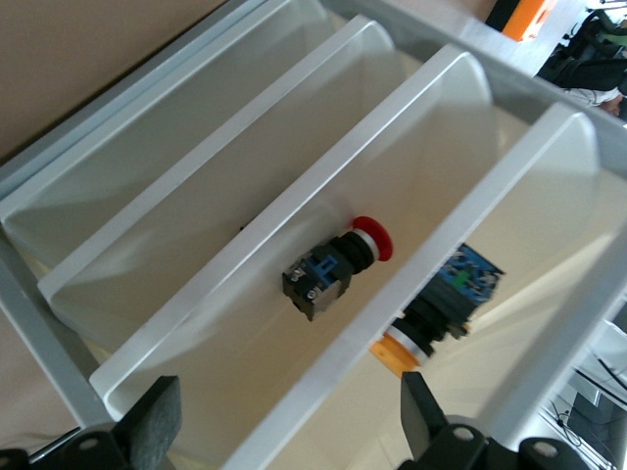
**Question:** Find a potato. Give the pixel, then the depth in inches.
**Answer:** not in view

**Question:** distance between the point at (536, 266) and the red-capped button at (338, 267) in inches?
**Answer:** 6 inches

